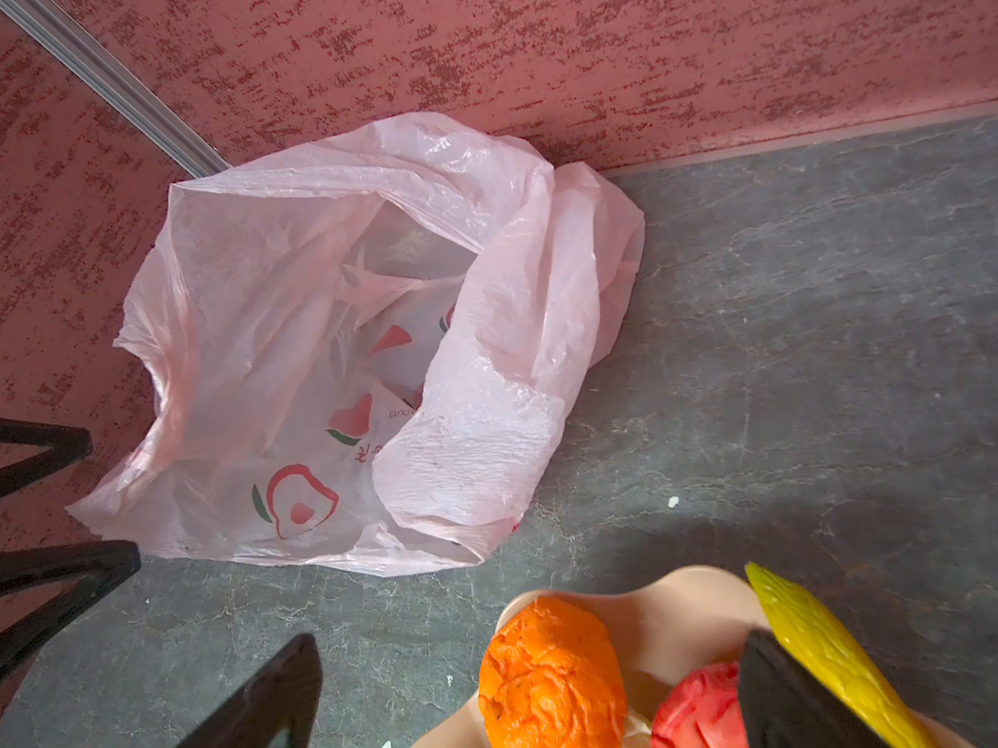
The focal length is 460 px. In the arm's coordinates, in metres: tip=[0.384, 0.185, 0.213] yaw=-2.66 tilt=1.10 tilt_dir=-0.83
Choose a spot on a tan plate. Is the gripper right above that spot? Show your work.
Tan plate: pixel (678, 624)
Spot straight below the gripper: (687, 694)
Error right in the picture ≈ 0.009 m
Error up in the picture ≈ 0.024 m
Picture right, in the arm's axes = (cos(yaw), sin(yaw)) = (cos(-2.66), sin(-2.66)) = (-0.886, -0.463)
Picture up, in the arm's axes = (-sin(yaw), cos(yaw)) = (0.463, -0.886)
Move = error right × picture right + error up × picture up = 0.009 × (-0.886, -0.463) + 0.024 × (0.463, -0.886) = (0.003, -0.025) m
New position = tip + move = (0.384, 0.185) + (0.003, -0.025) = (0.387, 0.160) m
Length of the move = √(0.003² + (-0.025)²) = 0.025 m
Lined up (within 0.02 m)? 0.025 ≥ 0.02, so no
